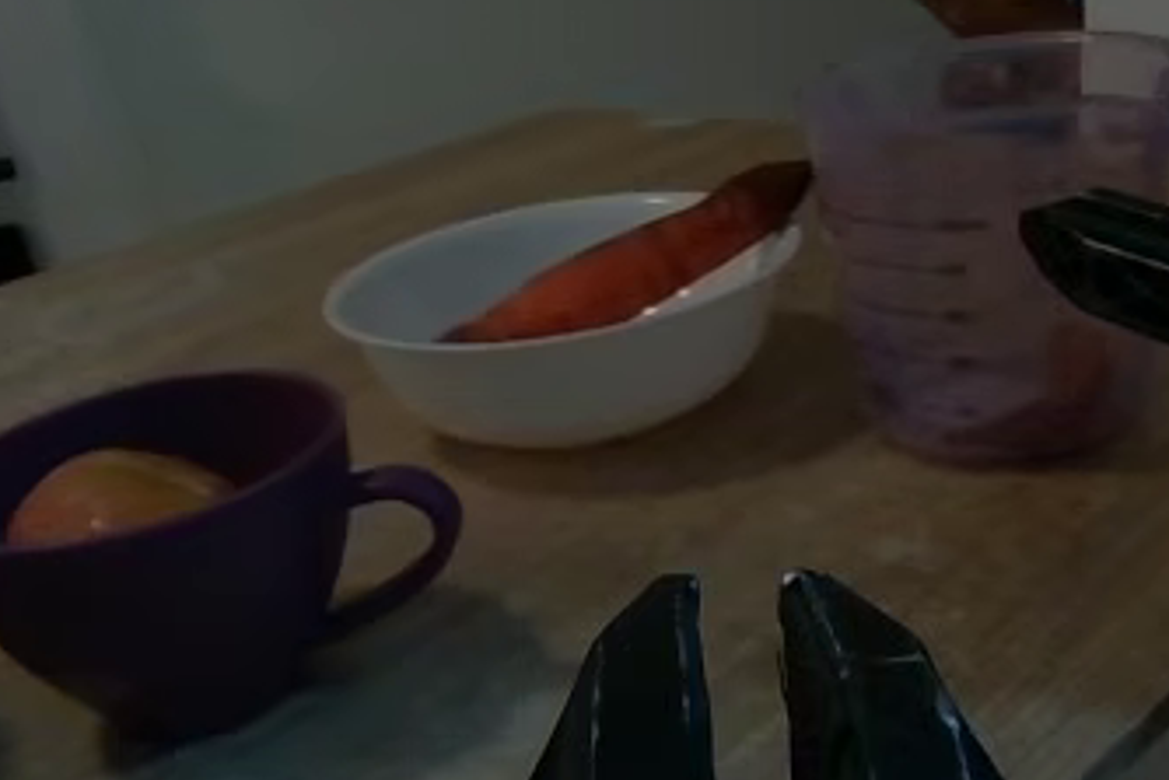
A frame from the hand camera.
[request] Width across the purple cup at (180, 627), please. Answer in centimetres.
[reply] approximately 9.3 cm
[request] Which sits in front relative to the camera, the purple cup at (180, 627) or the white bowl at (614, 383)?
[reply] the purple cup
